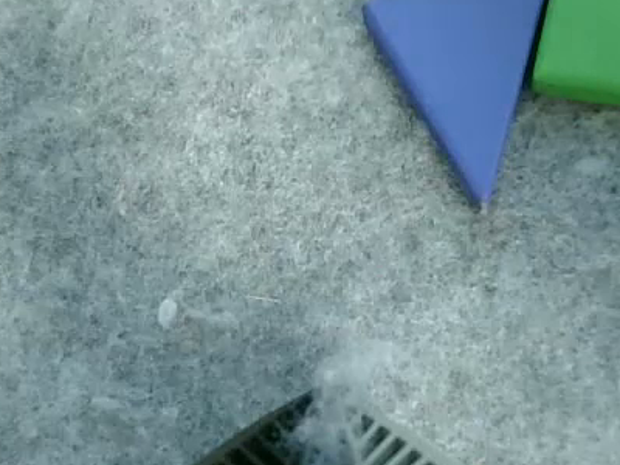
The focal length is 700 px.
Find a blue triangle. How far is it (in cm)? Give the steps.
Position in the image: (453, 27)
Opposite edges: (367, 27), (526, 68)
Size in pixels = sqrt((526 - 367)^2 + (68 - 27)^2) = 164 px
Actual size: about 3.3 cm
Distance from the camera = focal length * actual size / size in pixels = 700 * 3.3 / 164 = 14.1 cm
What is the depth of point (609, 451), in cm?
12.7
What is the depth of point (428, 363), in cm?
13.6
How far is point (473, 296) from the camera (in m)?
0.136
